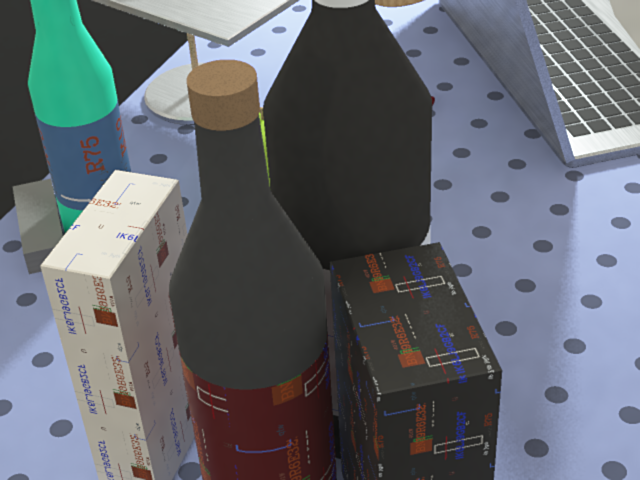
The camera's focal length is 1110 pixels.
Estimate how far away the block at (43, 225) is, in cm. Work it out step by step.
Physical span ≈ 3.1 cm
Edges: (20, 230), (60, 222)
Apparent span = √((60 - 20)² + (230 - 222)²) = 41 px
Distance from the camera = focal length × physical span / apparent span = 1110 × 3.1 / 41 = 83.9 cm
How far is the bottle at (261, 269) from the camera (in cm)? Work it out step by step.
Physical span ≈ 7.3 cm
Edges: (171, 276), (321, 266)
Apparent span = √((321 - 171)² + (276 - 266)²) = 150 px
Distance from the camera = focal length × physical span / apparent span = 1110 × 7.3 / 150 = 54.0 cm
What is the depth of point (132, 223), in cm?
59.3
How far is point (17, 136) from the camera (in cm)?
246.9
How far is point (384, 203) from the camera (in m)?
0.569
